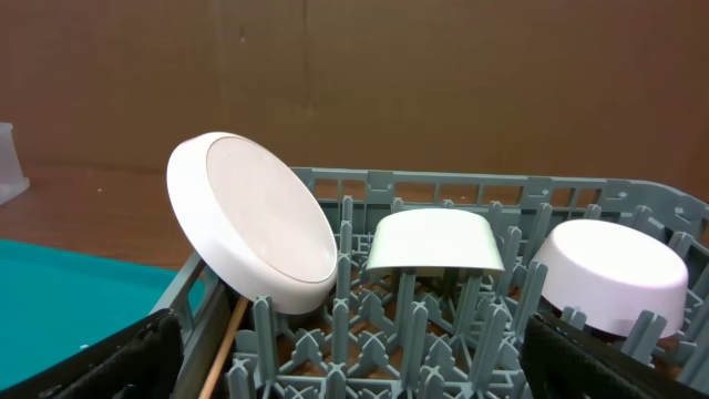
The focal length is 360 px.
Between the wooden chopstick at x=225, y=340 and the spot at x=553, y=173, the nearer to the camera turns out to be the wooden chopstick at x=225, y=340.
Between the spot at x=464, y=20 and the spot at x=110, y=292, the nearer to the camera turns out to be the spot at x=110, y=292.
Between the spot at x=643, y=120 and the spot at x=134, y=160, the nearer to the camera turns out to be the spot at x=643, y=120.
